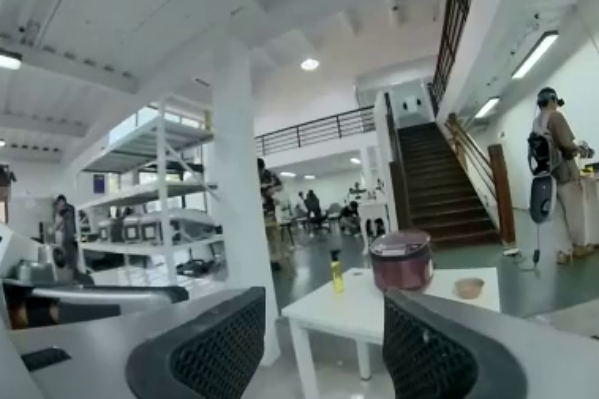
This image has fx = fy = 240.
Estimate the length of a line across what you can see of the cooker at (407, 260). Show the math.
True size ≈ 23.9 cm
Edge pixels: (370, 262), (432, 259)
Apparent size = √((432 - 370)² + (262 - 259)²) = 62 px
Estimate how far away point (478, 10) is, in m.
1.93
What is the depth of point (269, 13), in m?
1.68
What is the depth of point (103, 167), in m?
2.07
